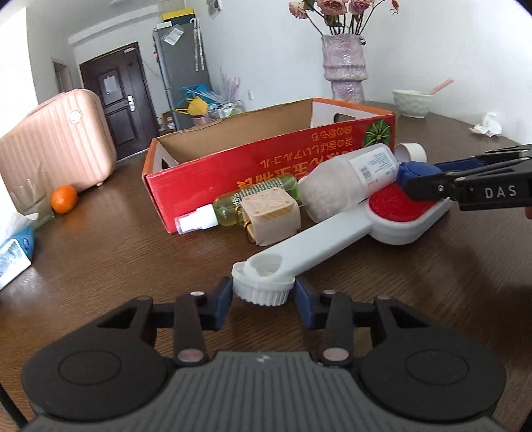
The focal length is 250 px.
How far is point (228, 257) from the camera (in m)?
0.212
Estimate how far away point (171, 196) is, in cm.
23.5
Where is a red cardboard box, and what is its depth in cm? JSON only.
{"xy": [198, 164], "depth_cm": 23.0}
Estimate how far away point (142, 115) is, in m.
3.885
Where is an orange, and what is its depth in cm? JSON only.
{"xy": [63, 200], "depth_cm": 37.5}
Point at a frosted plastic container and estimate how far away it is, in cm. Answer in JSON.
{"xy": [346, 179], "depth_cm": 18.4}
